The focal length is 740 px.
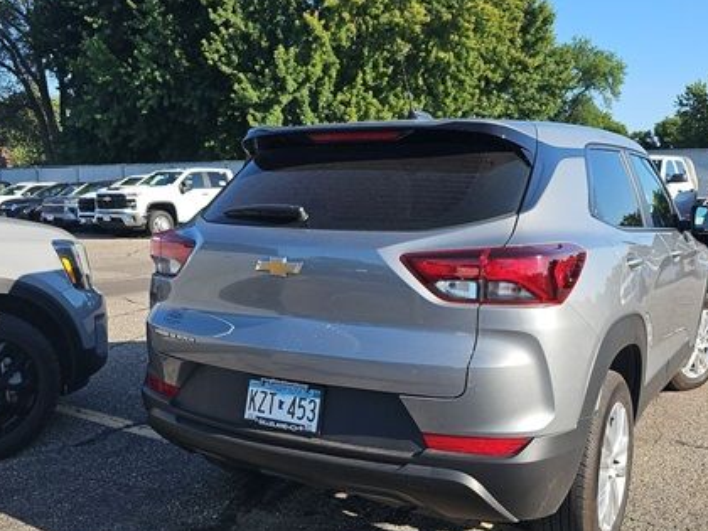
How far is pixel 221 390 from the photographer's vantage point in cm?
292

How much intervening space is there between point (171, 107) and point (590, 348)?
30762mm

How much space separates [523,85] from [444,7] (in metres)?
7.30

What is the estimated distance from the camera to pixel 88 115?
3227cm

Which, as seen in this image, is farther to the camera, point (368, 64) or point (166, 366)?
point (368, 64)

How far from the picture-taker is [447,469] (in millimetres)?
2429

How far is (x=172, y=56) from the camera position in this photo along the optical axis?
2961cm

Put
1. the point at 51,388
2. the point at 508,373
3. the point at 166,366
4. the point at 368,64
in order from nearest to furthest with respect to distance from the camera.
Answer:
the point at 508,373
the point at 166,366
the point at 51,388
the point at 368,64

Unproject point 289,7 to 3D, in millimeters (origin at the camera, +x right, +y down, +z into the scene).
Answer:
(-2378, -9609, 28673)

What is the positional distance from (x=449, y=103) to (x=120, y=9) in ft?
45.1

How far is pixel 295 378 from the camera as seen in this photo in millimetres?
2699

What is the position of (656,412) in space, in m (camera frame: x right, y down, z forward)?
(2.05, 0.99, 4.86)

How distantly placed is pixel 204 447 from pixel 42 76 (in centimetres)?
4578

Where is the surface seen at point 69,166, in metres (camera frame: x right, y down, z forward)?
(-13.53, -4.71, 37.07)

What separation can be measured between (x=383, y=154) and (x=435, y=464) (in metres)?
1.22

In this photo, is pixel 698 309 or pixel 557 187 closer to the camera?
pixel 557 187

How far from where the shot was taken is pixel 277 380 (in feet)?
9.05

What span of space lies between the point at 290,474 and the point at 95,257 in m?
13.9

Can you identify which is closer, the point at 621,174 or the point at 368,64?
the point at 621,174

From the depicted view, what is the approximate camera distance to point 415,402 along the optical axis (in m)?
2.46

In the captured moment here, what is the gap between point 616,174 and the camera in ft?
11.6

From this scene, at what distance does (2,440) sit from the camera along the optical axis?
4120 mm

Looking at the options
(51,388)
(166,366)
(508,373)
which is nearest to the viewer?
(508,373)
